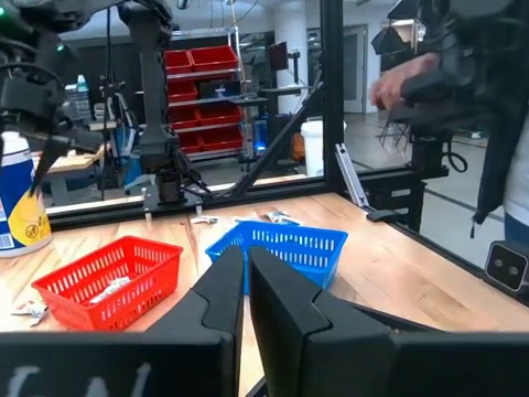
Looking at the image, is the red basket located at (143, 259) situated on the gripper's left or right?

The answer is left.

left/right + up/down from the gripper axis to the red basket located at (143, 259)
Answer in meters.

It's 0.111m left and 0.193m down in the gripper's frame.

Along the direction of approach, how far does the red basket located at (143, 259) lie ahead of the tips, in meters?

Around 0.348m forward.

